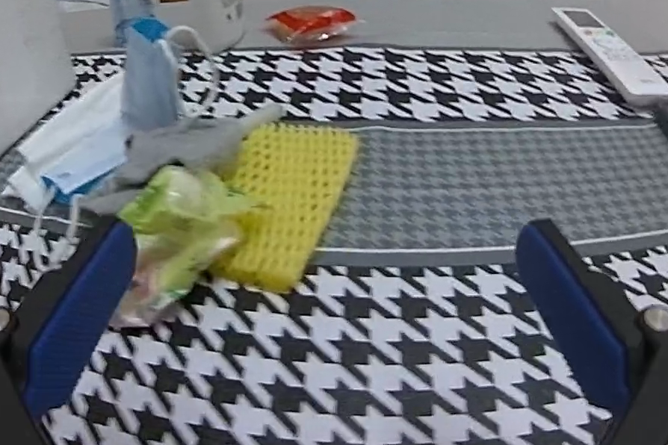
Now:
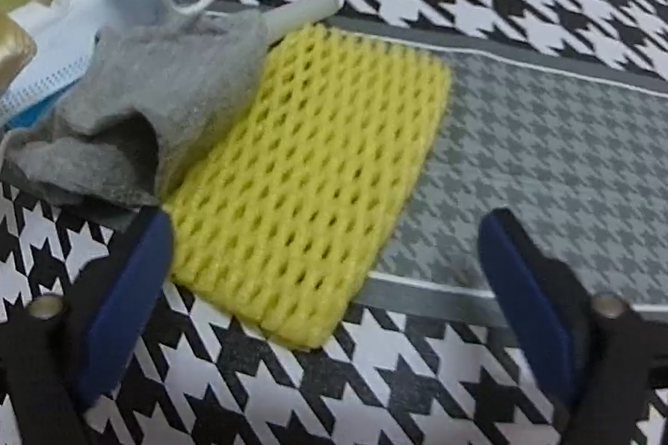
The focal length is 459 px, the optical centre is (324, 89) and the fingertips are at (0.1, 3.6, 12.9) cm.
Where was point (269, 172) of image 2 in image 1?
[250, 204]
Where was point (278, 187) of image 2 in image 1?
[256, 210]
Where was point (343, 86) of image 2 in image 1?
[289, 154]
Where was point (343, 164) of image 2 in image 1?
[294, 193]
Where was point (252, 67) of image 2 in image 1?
[234, 144]
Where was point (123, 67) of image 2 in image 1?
[157, 147]
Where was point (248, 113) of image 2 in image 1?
[233, 174]
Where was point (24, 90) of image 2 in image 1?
[79, 172]
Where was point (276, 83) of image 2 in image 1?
[248, 157]
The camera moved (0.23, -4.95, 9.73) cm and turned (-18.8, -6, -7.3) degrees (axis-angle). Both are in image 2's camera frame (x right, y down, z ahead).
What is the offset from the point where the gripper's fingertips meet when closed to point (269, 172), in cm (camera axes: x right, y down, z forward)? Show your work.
In image 1: (250, 204)
Lens distortion: small
Without the rotation = (250, 204) rotated by (18.8, 6, 7.3) degrees = (296, 44)
Shift in y = 44 - 172 = -128 px
Pixels from centre = 44 - 89 = -45 px
Depth = (focal length * move down - pixels from centre * move ahead) / shift = (459 * (-4.95) - (-45) * 9.73) / (-128) = (-2272.05 - (-437.85)) / (-128) = -1834.2 / (-128) = 14.3 cm
Right of the camera = (x - centre x) * depth / focal length = (269 - 324) * 14.3 / 459 = -1.7 cm
Down from the camera = (y - centre y) * depth / focal length = (172 - 89) * 14.3 / 459 = 2.6 cm
Offset = (right, down, depth) - fingertips = (-1.7, 2.6, 14.3) - (0.1, 3.6, 12.9) = (-1.8, -1.0, 1.4) cm
Is that point where the fingertips would close? no
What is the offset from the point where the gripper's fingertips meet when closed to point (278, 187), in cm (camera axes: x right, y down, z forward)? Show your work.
In image 1: (256, 210)
Lens distortion: small
Without the rotation = (256, 210) rotated by (18.8, 6, 7.3) degrees = (301, 50)
Shift in y = 50 - 187 = -137 px
Pixels from centre = 50 - 89 = -39 px
Depth = (focal length * move down - pixels from centre * move ahead) / shift = (459 * (-4.95) - (-39) * 9.73) / (-137) = (-2272.05 - (-379.47)) / (-137) = -1892.58 / (-137) = 13.8 cm
Right of the camera = (x - centre x) * depth / focal length = (278 - 324) * 13.8 / 459 = -1.4 cm
Down from the camera = (y - centre y) * depth / focal length = (187 - 89) * 13.8 / 459 = 2.9 cm
Offset = (right, down, depth) - fingertips = (-1.4, 2.9, 13.8) - (0.1, 3.6, 12.9) = (-1.5, -0.7, 0.9) cm
Is that point where the fingertips would close? maybe
